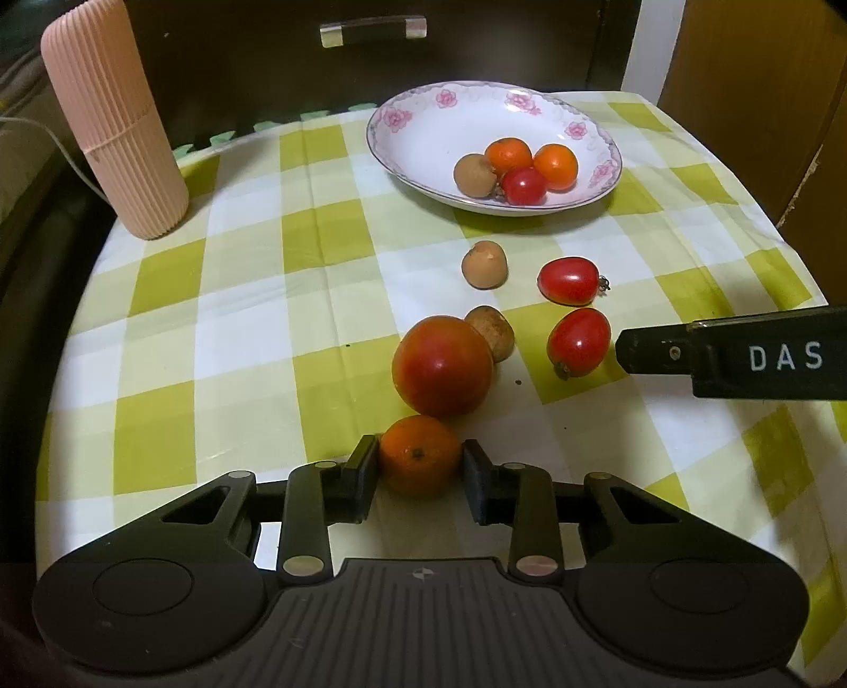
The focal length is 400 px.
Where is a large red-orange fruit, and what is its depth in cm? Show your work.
Location: (442, 366)
Endpoints: (403, 338), (484, 398)
Span in the image = √((484 - 403)² + (398 - 338)²) = 101 px
Actual span ≈ 4.1 cm
Distance from the camera = focal length × actual span / span in the image = 400 × 4.1 / 101 = 16.2 cm
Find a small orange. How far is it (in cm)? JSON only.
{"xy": [419, 450], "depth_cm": 13.9}
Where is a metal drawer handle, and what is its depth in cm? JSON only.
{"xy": [336, 34], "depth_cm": 23.9}
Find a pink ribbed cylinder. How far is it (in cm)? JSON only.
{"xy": [142, 178], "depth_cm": 19.0}
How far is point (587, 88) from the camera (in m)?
0.33
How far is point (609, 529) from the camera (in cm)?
6.9
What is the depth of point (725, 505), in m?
0.15
